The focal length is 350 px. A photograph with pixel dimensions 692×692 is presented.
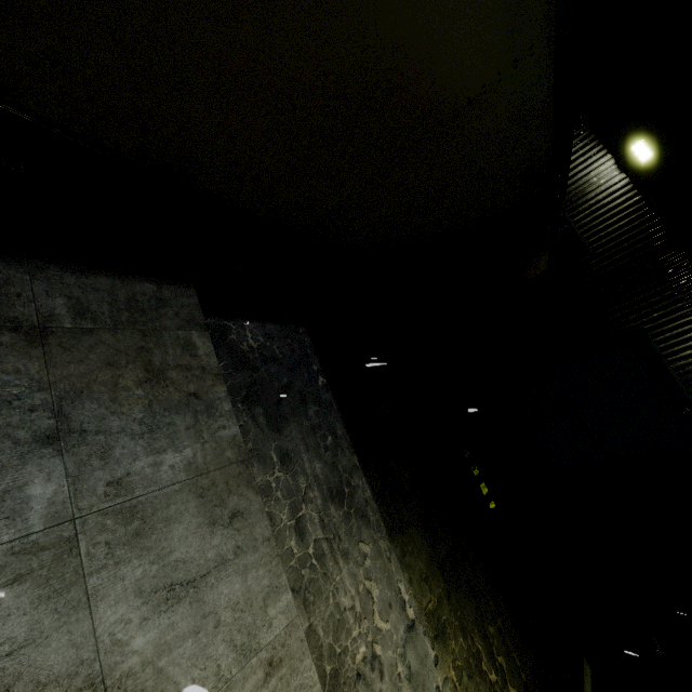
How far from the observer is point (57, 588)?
1807 millimetres

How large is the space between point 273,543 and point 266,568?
0.59 ft

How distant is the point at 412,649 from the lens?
4.21 metres

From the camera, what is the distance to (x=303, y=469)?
416cm

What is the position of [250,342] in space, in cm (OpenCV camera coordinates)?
(-124, -5, 447)

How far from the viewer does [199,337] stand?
3.21 m

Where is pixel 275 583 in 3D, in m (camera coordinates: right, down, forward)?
(-0.55, 1.83, 2.67)

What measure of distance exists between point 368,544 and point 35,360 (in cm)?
403

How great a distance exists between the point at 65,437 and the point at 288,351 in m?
3.06

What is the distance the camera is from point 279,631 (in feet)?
8.30

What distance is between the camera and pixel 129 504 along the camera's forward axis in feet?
7.24

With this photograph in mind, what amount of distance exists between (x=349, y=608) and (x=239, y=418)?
237 cm

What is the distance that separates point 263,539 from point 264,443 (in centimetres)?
122

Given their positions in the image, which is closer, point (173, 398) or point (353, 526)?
point (173, 398)

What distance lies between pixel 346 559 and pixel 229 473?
2.13 m

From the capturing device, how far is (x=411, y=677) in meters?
3.99

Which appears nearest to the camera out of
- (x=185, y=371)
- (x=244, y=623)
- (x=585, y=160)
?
(x=244, y=623)

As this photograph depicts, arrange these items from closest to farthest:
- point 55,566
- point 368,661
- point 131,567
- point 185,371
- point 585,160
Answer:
point 55,566 < point 131,567 < point 185,371 < point 368,661 < point 585,160

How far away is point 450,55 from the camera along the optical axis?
227cm

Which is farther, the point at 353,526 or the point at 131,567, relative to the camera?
the point at 353,526

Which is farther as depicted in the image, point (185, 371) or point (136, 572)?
point (185, 371)

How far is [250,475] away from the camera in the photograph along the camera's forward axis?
294cm

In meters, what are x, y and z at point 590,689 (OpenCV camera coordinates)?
(4.53, 6.35, 6.40)
